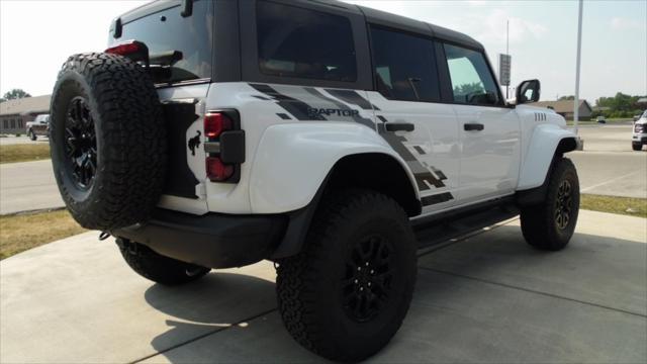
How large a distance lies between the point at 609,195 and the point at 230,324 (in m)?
7.48

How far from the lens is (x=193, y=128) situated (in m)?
2.40

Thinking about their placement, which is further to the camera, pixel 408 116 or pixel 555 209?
pixel 555 209

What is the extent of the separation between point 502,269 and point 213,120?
10.3ft

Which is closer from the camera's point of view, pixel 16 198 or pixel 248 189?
pixel 248 189

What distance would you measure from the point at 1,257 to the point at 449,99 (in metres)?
4.59

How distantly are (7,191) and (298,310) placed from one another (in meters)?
9.88

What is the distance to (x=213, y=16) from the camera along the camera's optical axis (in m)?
2.42

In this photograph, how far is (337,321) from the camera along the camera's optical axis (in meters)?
2.50

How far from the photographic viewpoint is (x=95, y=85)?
7.65ft

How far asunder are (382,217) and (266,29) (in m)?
1.18

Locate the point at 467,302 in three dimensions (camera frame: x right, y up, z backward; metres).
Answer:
(1.03, -0.87, -3.55)

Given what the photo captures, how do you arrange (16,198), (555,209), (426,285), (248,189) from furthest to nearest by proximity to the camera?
1. (16,198)
2. (555,209)
3. (426,285)
4. (248,189)

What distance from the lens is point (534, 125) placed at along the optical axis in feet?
15.2

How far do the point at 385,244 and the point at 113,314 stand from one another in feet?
6.53

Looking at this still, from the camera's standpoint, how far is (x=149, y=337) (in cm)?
308

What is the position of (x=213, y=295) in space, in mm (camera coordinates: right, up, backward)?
(-840, -871, -3793)

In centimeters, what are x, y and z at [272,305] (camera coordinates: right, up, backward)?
(-37, -89, -356)

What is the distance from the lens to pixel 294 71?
2619mm

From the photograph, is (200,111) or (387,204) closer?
(200,111)

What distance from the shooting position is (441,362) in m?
2.67

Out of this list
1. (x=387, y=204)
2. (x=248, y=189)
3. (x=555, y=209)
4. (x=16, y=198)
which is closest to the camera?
(x=248, y=189)

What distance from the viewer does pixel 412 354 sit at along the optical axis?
2.78 meters
